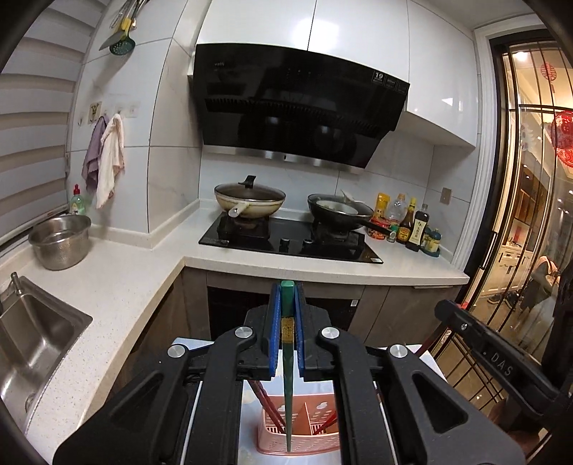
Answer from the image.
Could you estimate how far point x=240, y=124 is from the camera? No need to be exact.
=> 95 cm.
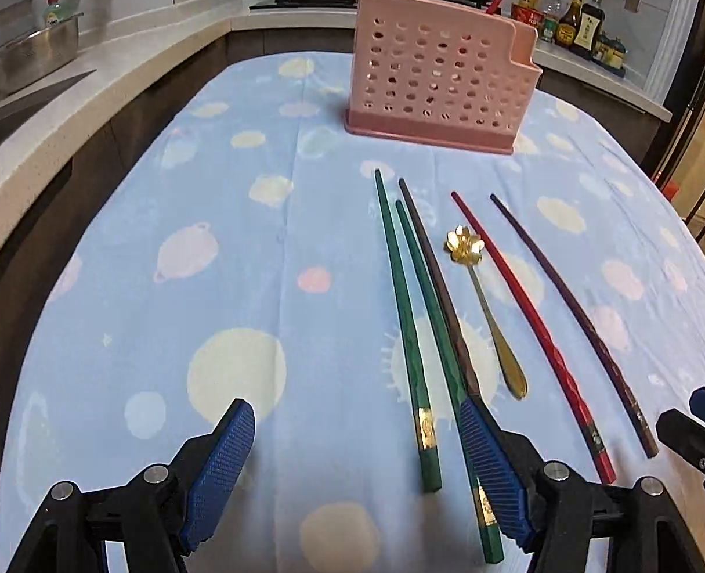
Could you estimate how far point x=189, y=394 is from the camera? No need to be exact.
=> 16 cm.
